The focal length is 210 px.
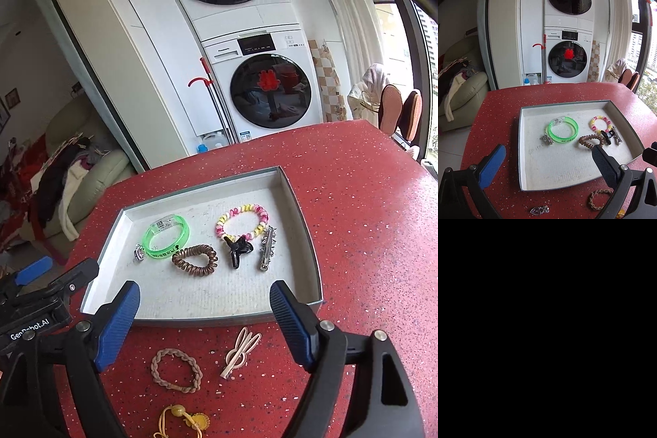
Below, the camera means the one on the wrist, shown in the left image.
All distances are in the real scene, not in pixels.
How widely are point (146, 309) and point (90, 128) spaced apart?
148.1 cm

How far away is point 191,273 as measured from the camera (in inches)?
9.88

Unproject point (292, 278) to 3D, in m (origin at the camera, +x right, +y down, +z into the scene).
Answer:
(0.080, 0.063, 0.207)

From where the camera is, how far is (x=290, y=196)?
10.44 inches

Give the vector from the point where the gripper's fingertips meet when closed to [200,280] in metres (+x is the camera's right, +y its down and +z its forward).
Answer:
(-0.014, 0.031, 0.113)

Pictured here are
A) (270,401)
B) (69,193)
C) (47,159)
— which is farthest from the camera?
(47,159)

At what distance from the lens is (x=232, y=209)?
298 millimetres

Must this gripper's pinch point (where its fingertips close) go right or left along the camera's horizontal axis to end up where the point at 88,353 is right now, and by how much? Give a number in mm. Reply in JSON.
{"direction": "left", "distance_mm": 39}

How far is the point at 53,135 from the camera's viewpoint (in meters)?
1.25

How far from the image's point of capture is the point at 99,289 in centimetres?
26.0

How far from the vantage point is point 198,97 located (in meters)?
1.15

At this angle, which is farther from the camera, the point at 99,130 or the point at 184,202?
the point at 99,130

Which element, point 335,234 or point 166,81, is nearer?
point 335,234

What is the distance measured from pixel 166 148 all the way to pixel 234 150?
750 mm

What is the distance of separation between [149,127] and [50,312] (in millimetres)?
1091

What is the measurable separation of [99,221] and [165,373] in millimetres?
394

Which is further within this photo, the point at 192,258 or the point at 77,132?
the point at 77,132

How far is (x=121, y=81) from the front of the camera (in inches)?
31.19

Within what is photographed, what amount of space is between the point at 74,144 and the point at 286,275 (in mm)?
1377

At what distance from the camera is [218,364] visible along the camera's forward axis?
0.17 m

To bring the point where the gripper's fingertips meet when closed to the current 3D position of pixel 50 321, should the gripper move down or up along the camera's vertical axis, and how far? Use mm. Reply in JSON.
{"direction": "down", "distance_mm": 20}

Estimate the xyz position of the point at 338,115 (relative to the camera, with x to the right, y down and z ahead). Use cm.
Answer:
(82.6, -71.0, 111.0)

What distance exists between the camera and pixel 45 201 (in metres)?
0.89

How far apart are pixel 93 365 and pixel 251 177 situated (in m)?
0.30

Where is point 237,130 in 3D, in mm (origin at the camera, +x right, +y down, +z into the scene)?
(128, -574, 1265)

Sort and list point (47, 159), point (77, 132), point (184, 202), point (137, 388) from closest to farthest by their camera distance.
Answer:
point (137, 388) → point (184, 202) → point (77, 132) → point (47, 159)

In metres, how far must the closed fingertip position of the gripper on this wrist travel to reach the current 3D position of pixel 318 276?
0.11
